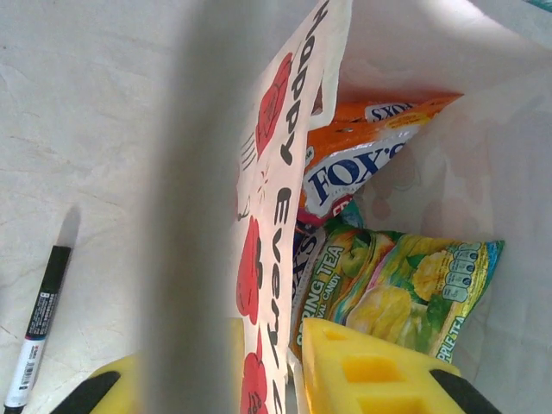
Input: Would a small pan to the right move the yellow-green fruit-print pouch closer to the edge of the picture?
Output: no
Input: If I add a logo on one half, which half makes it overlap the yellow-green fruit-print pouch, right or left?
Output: right
